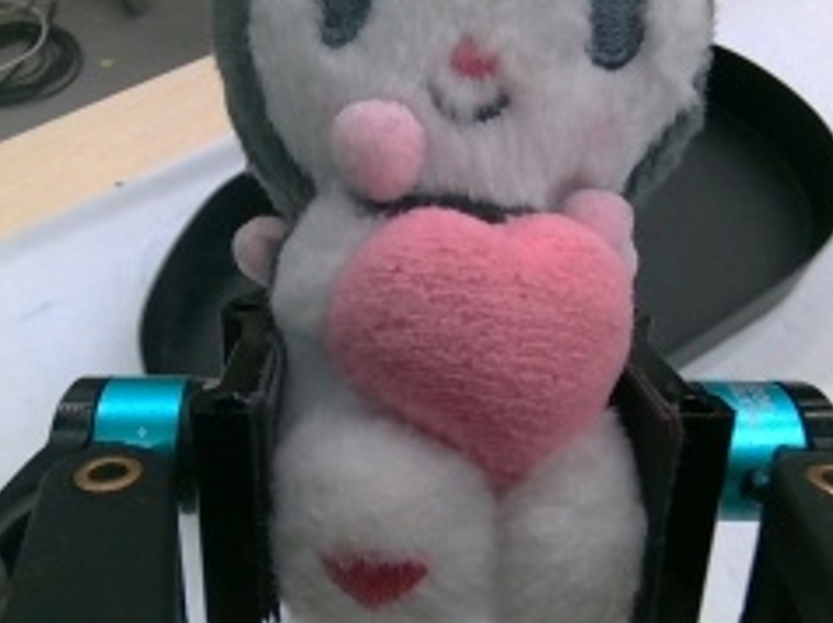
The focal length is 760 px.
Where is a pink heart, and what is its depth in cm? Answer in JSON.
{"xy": [481, 313], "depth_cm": 5.7}
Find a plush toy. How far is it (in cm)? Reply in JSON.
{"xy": [463, 33], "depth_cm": 6.2}
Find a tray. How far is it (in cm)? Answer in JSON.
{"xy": [743, 215], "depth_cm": 32.7}
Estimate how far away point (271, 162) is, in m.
0.08
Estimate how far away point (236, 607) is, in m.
0.07
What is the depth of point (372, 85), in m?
0.06
